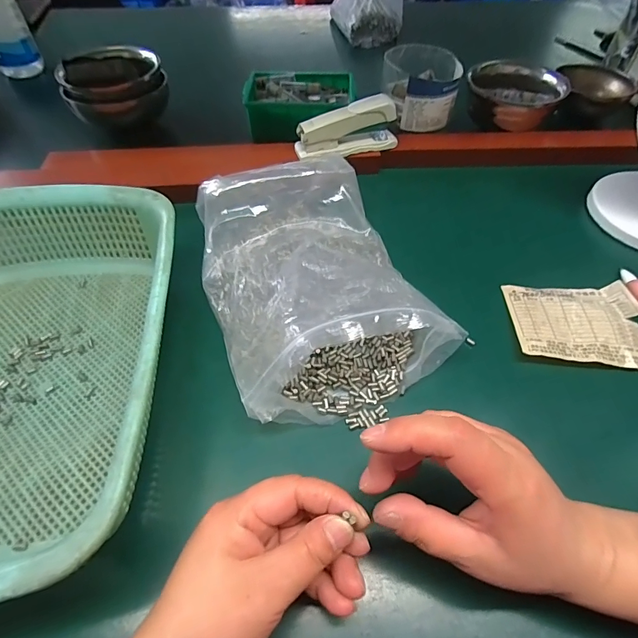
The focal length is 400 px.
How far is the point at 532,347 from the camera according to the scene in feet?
1.10

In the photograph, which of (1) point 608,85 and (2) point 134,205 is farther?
(1) point 608,85

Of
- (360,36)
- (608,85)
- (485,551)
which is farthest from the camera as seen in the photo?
(360,36)

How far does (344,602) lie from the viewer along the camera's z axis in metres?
0.20

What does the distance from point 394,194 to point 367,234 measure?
0.779 feet

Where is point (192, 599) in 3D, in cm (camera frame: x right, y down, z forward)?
(-5.7, 12.6, 18.1)

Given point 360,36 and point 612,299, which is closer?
point 612,299

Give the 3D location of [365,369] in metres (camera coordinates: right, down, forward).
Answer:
(0.038, 0.041, 0.331)

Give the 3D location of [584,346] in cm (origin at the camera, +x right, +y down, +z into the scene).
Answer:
(22.3, 2.3, 33.9)

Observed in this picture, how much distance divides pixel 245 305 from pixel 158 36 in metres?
0.68

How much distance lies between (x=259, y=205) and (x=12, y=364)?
9.72 inches

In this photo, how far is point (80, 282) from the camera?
376 mm

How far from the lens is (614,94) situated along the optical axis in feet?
1.85

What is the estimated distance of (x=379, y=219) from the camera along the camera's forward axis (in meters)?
0.64

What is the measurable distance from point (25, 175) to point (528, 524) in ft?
2.00

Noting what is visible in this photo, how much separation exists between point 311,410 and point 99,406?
162mm

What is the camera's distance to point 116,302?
36.5 cm

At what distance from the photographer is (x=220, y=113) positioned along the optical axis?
2.729ft

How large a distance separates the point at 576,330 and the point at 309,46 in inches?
29.22

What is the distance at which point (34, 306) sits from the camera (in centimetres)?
36.2

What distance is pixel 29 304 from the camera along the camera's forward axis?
1.187 ft

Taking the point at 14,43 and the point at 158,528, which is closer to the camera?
the point at 158,528

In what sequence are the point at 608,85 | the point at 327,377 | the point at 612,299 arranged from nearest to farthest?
the point at 327,377 → the point at 612,299 → the point at 608,85
